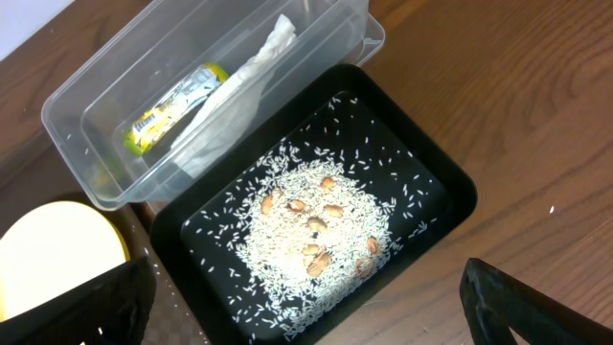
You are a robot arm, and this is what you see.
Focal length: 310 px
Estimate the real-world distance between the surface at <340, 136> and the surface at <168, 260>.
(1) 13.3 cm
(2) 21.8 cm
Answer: 2
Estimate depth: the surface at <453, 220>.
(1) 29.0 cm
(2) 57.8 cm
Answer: 1
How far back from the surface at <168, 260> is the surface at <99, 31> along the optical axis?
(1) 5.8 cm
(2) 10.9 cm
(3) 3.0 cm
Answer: 2
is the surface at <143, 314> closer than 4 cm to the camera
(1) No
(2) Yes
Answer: 1
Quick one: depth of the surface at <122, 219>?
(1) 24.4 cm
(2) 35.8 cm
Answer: 2
